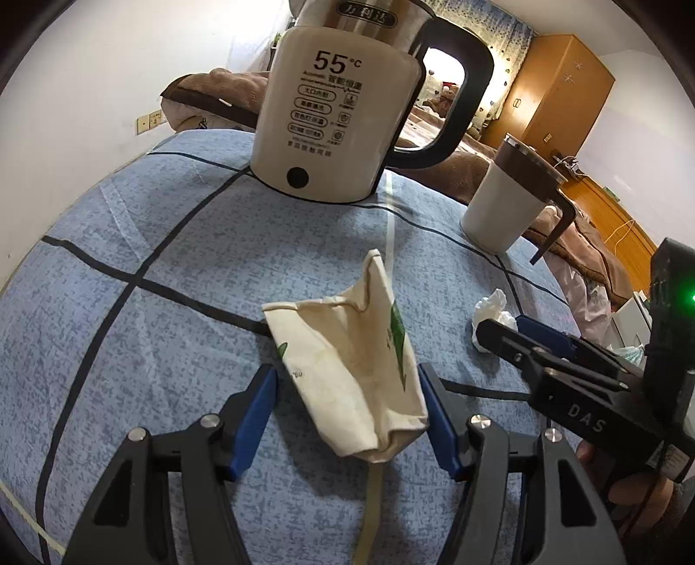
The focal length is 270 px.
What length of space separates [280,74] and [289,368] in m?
0.22

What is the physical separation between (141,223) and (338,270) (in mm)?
155

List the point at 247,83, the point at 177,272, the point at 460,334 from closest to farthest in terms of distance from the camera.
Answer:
1. the point at 177,272
2. the point at 460,334
3. the point at 247,83

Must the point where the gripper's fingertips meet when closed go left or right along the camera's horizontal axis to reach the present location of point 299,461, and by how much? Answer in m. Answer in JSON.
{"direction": "left", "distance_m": 0.019}

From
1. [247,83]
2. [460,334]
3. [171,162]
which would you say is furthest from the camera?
[247,83]

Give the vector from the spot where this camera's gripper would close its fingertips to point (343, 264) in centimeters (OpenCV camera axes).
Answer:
(0.0, -5.9, 5.7)

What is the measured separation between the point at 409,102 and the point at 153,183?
0.25 m

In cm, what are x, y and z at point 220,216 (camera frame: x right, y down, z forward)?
(-9.4, -6.3, 18.2)

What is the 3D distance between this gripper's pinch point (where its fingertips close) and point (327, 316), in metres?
0.03

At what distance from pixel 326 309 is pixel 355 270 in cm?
5.8

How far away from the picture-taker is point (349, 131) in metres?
0.19

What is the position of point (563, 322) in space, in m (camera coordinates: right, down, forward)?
(0.280, 0.030, 0.254)

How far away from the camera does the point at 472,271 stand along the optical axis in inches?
9.41

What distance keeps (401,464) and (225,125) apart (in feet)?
2.33

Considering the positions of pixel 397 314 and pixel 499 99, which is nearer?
pixel 397 314

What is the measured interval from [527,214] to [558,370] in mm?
214

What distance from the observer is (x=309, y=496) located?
9.1cm

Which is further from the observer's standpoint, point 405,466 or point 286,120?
point 286,120

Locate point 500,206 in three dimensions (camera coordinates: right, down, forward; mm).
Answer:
(175, -103, 248)

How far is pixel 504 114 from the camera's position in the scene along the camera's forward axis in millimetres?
1731

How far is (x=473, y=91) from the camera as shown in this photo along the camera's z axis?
177 millimetres

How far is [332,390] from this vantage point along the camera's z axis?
0.358ft

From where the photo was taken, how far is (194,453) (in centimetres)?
5.9

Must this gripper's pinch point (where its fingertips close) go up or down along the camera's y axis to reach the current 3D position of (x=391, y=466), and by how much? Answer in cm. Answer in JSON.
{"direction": "down", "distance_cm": 4.6}

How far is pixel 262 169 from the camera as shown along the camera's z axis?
0.23 meters

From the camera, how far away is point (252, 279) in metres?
0.16

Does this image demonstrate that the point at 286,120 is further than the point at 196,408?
Yes
